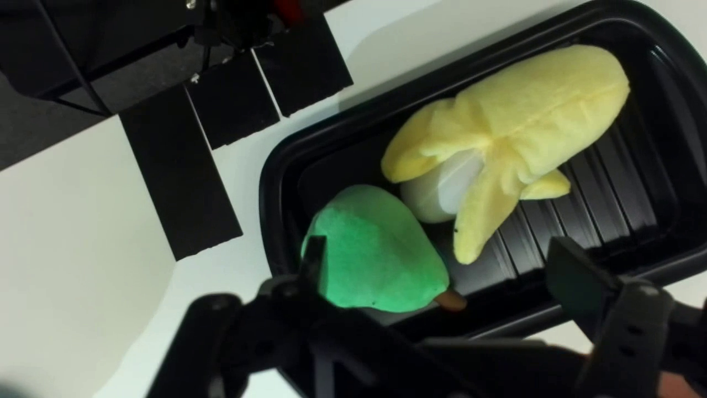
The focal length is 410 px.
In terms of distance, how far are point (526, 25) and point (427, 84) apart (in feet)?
0.251

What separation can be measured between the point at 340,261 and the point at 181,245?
0.414 feet

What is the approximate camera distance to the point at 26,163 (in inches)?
10.99

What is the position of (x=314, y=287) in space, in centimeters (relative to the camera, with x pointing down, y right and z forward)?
(2.7, -1.2, 12.4)

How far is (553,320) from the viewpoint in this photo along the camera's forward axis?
0.227m

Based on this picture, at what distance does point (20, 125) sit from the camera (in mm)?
927

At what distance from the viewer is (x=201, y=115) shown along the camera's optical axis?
10.46 inches

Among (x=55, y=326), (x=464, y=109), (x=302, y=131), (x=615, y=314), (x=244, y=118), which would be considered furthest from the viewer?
(x=55, y=326)

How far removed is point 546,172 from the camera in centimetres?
20.3

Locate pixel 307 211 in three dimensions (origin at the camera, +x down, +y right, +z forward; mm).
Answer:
(7, -31, 261)

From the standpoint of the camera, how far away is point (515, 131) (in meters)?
0.195

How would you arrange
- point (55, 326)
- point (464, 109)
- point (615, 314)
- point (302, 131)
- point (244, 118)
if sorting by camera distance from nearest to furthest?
point (615, 314) < point (464, 109) < point (302, 131) < point (244, 118) < point (55, 326)

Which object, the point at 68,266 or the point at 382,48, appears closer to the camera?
the point at 382,48

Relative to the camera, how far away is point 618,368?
3.04 inches

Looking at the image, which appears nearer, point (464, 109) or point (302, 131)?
point (464, 109)

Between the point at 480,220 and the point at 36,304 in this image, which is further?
the point at 36,304

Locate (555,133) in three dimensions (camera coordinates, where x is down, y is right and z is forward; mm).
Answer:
(-32, 96, 194)

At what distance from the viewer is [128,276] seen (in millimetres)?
277

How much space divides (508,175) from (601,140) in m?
0.083

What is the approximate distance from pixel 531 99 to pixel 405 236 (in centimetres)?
9.0

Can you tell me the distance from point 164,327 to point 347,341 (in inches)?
9.28

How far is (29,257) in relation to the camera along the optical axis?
28.3cm

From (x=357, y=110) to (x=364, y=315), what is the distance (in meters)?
0.156
